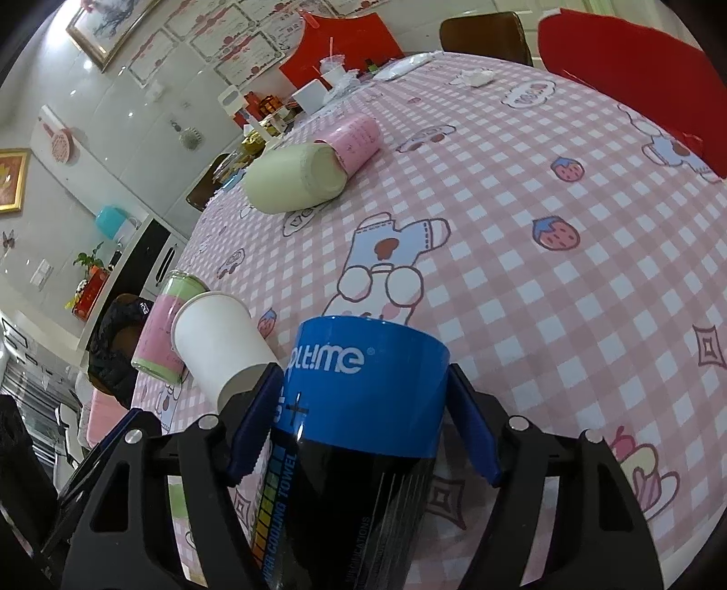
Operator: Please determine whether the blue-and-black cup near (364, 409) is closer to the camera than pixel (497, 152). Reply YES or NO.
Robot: YES
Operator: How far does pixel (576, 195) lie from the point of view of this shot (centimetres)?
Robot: 13.4
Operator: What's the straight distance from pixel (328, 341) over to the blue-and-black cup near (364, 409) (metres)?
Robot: 0.025
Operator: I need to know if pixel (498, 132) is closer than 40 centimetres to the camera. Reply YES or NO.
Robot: YES
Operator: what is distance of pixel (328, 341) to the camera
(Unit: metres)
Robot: 0.091
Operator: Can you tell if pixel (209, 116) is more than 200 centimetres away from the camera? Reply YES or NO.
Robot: NO
